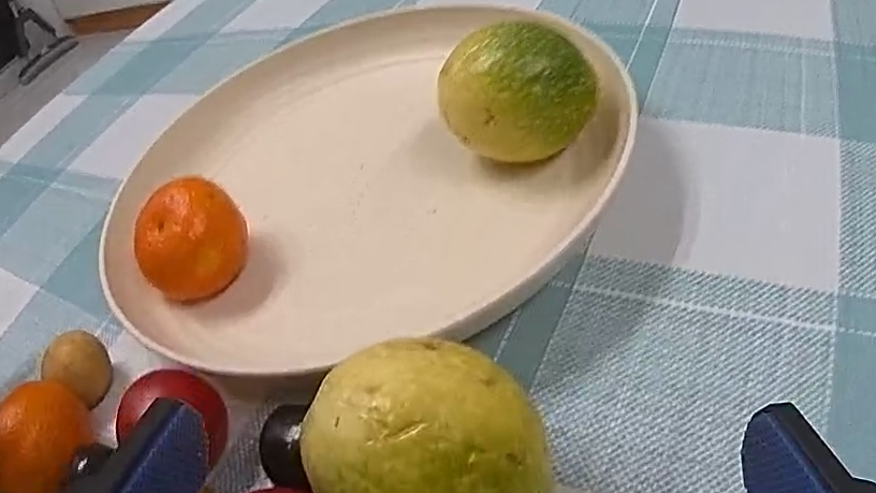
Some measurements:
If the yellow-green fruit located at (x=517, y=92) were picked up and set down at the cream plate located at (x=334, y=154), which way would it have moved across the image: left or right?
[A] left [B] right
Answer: [A]
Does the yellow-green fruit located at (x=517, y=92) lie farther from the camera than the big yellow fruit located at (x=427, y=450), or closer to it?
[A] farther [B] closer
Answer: [A]
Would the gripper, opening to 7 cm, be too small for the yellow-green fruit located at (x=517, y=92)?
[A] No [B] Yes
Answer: [A]
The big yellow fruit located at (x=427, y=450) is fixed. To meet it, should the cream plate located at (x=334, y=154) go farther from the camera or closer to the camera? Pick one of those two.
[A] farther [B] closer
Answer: [B]
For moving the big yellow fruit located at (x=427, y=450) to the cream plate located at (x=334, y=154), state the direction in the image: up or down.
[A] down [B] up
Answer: [B]
